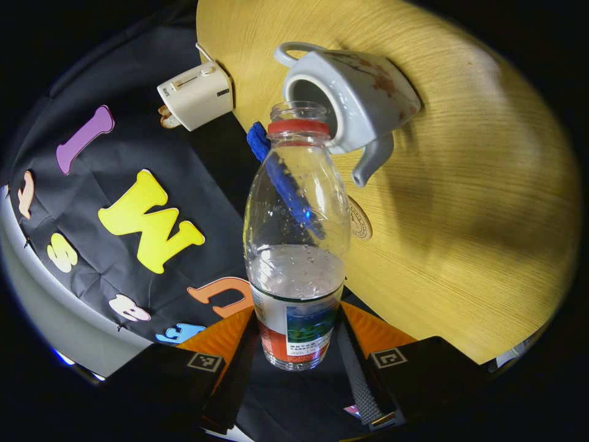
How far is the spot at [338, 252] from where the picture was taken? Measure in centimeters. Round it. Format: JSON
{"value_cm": 10}
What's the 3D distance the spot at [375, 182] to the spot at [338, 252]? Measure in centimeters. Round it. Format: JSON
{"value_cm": 14}
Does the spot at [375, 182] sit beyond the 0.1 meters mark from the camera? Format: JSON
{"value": true}
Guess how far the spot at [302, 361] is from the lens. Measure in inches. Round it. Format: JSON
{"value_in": 4}
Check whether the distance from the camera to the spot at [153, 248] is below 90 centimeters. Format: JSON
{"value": true}
